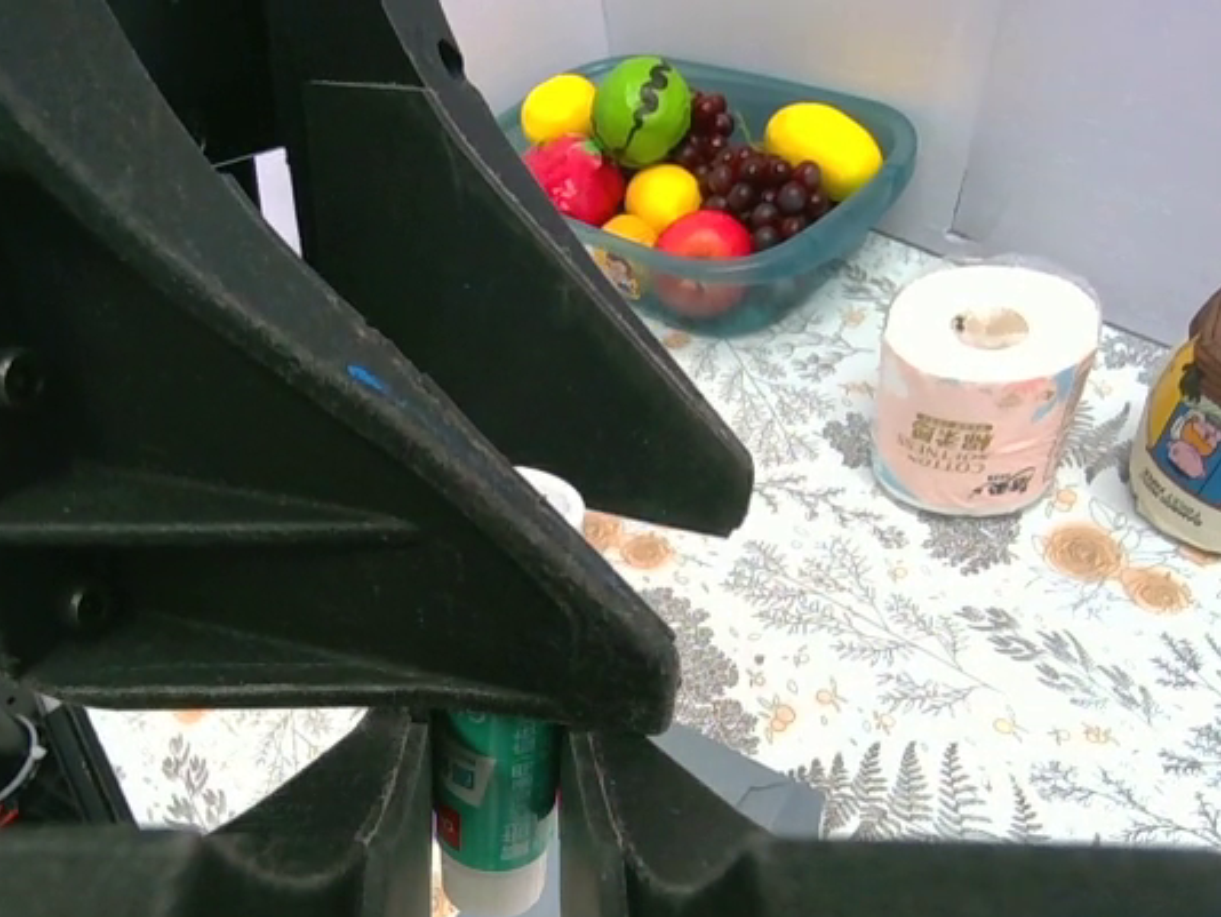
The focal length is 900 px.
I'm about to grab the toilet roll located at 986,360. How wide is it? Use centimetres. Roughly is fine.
10 cm
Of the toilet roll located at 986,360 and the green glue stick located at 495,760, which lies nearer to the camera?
The green glue stick
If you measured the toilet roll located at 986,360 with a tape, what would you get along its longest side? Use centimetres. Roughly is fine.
15 cm
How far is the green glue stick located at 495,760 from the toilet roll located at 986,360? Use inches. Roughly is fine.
18 in
